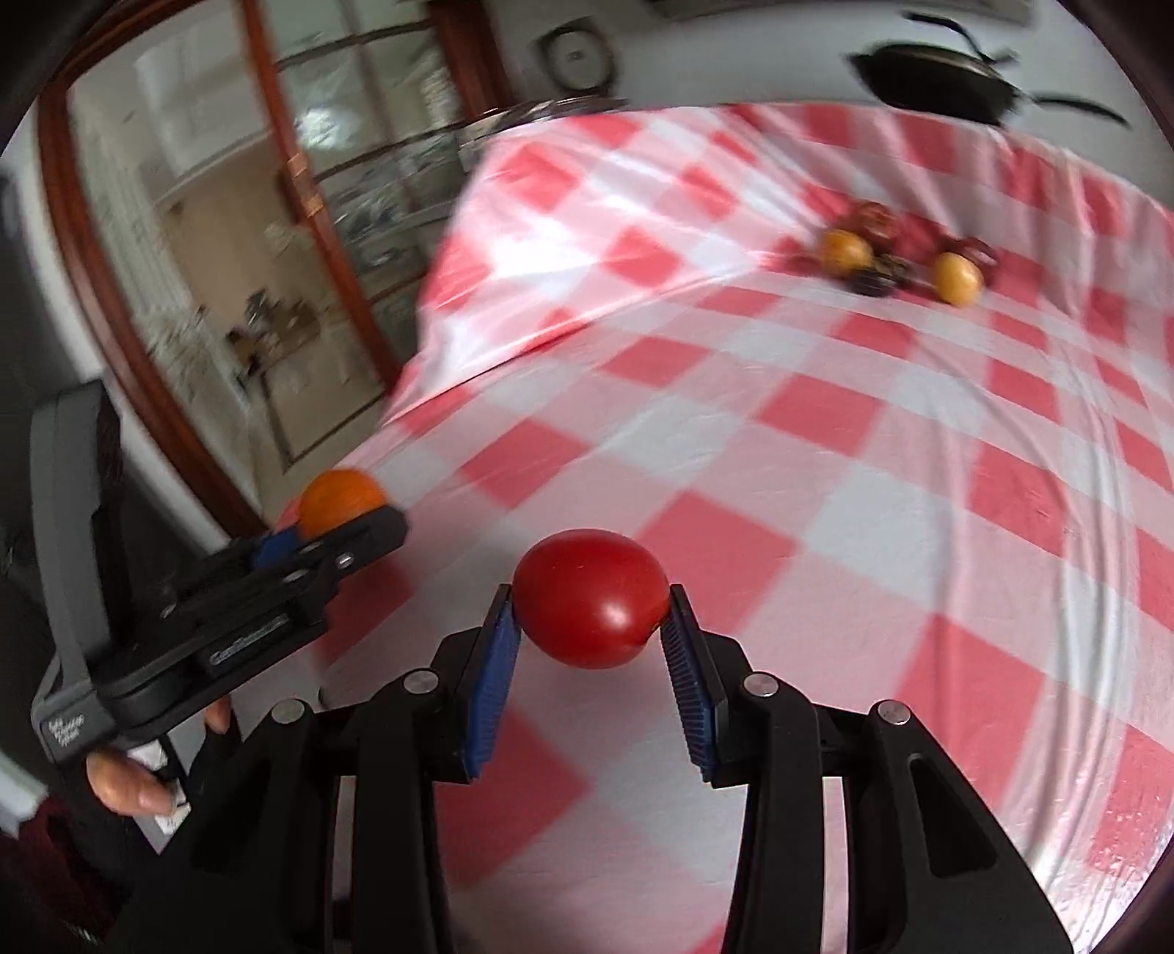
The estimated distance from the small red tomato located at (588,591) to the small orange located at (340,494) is 5 inches.
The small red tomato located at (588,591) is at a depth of 4 inches.
